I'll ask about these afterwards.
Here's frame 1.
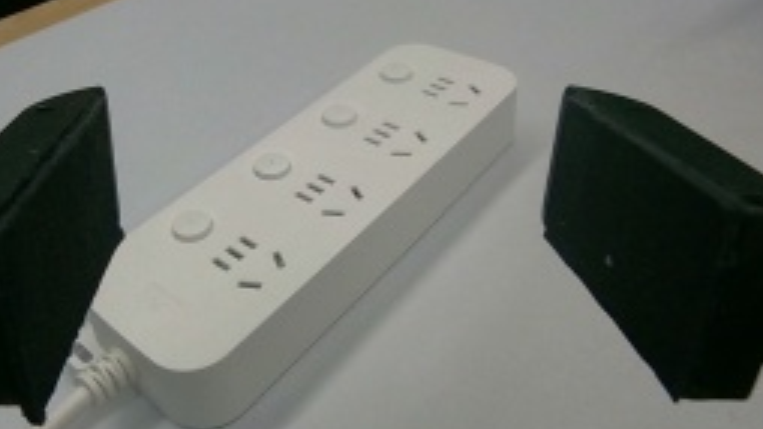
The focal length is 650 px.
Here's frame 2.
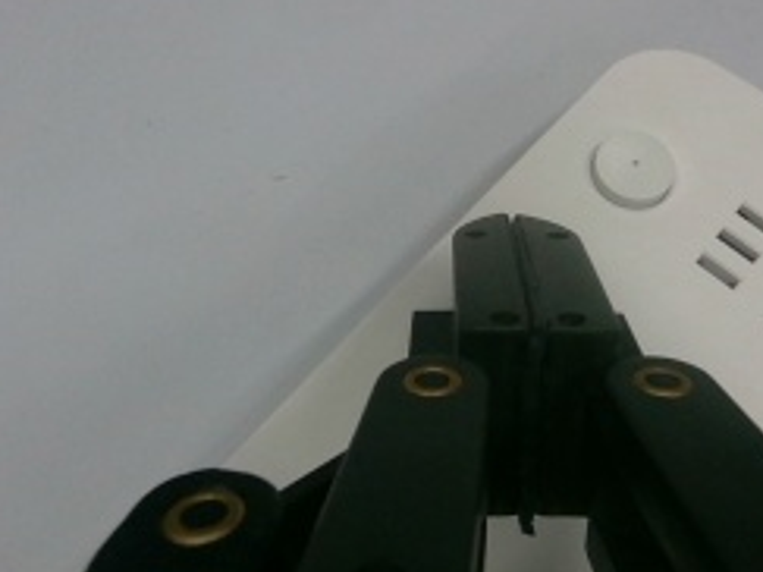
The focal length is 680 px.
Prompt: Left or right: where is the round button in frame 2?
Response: right

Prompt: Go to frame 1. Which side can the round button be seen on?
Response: left

